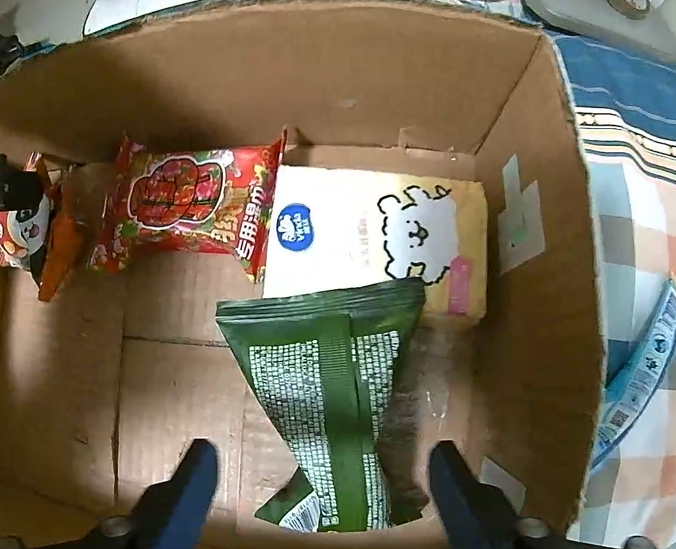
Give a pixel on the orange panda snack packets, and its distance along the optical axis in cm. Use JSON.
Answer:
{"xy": [29, 227], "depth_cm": 17.1}

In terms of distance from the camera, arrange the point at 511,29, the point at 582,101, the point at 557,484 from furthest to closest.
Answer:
1. the point at 582,101
2. the point at 511,29
3. the point at 557,484

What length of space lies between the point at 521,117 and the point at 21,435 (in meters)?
0.349

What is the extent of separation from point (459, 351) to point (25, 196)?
0.746 ft

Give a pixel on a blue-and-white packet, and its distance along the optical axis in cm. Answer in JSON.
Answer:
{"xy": [648, 364], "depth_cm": 17.6}

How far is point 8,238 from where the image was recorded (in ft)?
0.564

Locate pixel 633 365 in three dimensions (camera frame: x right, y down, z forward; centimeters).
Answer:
(17.3, 4.4, 18.4)

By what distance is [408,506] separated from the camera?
6.92 inches

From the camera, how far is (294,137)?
216 millimetres

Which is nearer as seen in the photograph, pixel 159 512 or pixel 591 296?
pixel 159 512

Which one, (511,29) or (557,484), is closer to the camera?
(557,484)

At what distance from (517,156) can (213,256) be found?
0.163 metres

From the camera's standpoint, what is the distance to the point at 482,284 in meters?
0.158

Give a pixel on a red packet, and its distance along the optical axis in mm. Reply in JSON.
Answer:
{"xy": [188, 208], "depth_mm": 192}

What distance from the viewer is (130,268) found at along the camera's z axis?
0.718 ft

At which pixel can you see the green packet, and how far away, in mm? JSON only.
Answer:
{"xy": [332, 396], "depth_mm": 139}

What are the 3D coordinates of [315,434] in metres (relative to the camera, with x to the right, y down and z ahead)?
(-0.008, 0.057, 0.137)

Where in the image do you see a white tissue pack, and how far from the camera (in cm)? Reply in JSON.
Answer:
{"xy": [384, 234], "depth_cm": 16.0}

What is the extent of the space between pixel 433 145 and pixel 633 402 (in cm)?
18.2

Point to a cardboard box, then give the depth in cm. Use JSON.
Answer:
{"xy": [540, 175], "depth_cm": 13.4}

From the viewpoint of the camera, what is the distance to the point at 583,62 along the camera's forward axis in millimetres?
231

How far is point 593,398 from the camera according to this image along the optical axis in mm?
93

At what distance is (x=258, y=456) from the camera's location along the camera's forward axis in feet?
0.637
